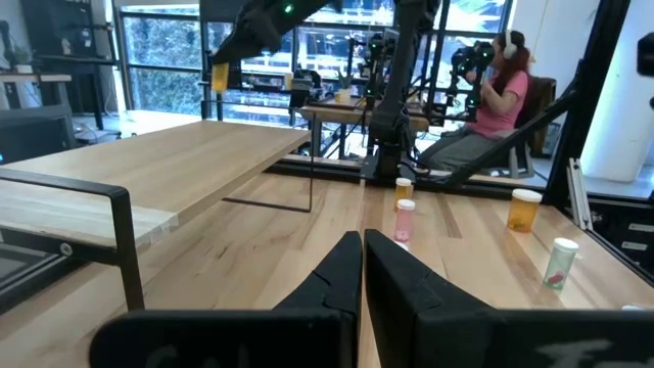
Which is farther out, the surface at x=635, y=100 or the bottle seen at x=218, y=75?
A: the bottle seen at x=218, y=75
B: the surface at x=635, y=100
B: the surface at x=635, y=100
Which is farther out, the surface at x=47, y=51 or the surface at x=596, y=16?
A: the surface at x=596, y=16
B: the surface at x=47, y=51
B: the surface at x=47, y=51
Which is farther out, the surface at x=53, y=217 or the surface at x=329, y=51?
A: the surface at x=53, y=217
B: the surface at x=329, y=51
B: the surface at x=329, y=51
